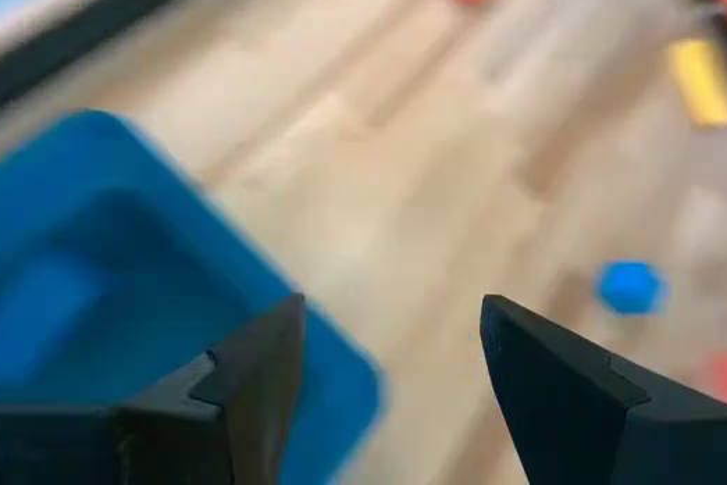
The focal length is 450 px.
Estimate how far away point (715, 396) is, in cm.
39.4
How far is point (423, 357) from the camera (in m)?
0.30
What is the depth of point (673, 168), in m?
0.43
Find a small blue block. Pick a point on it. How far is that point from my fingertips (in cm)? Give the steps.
Where the fingertips would meet: at (402, 317), depth ~ 11.0 cm
Small blue block: at (630, 282), depth ~ 34.5 cm
Ahead = object depth - fingertip depth = 34.5 - 11.0 = 23.5 cm
Right of the fingertips ~ 19.8 cm
Down from the fingertips ~ 1.5 cm
Straight-line distance = sqrt(ahead**2 + right**2 + down**2) = sqrt(23.5**2 + 19.8**2 + 1.5**2) = 30.8 cm
